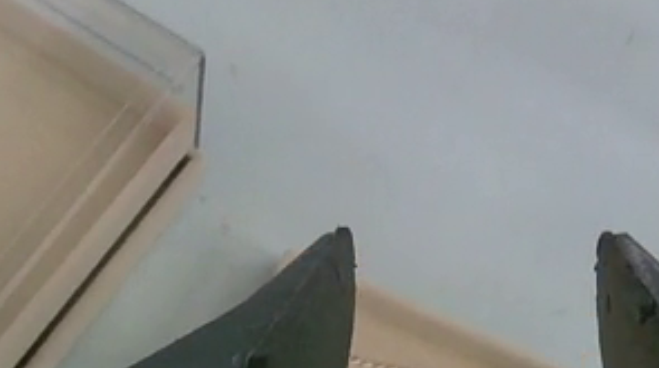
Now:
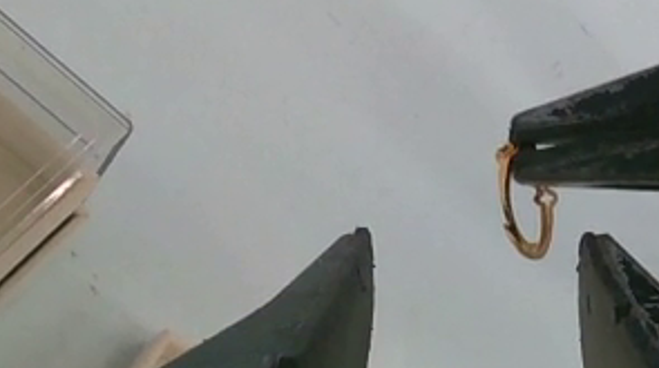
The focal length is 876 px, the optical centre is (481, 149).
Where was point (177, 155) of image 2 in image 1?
[282, 98]
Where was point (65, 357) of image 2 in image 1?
[209, 290]
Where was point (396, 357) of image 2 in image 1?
[522, 259]
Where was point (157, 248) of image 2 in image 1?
[277, 185]
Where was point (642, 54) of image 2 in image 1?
out of view
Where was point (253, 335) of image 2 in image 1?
on the gripper
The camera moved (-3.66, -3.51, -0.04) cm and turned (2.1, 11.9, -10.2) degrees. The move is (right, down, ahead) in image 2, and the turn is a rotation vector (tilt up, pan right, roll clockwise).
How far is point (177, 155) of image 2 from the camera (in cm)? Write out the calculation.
Match in image 1: (282, 98)
Lens distortion: small
Without the rotation = (282, 98) rotated by (-2.1, -11.9, 10.2) degrees = (90, 74)
Parallax in x = 90 − 177 = -87 px
Pixels from centre = 90 − 481 = -391 px
Depth = (focal length × move right − pixels from centre × move ahead) / parallax = (876 × (-3.66) − (-391) × (-0.04)) / (-87) = (-3206.16 − 15.64) / (-87) = -3221.8 / (-87) = 37.0 cm
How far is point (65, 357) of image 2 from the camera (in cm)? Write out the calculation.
Match in image 1: (209, 290)
Lens distortion: small
Without the rotation = (209, 290) rotated by (-2.1, -11.9, 10.2) degrees = (-36, 265)
Parallax in x = -36 − 65 = -101 px
Pixels from centre = -36 − 481 = -517 px
Depth = (focal length × move right − pixels from centre × move ahead) / parallax = (876 × (-3.66) − (-517) × (-0.04)) / (-101) = (-3206.16 − 20.68) / (-101) = -3226.84 / (-101) = 31.9 cm
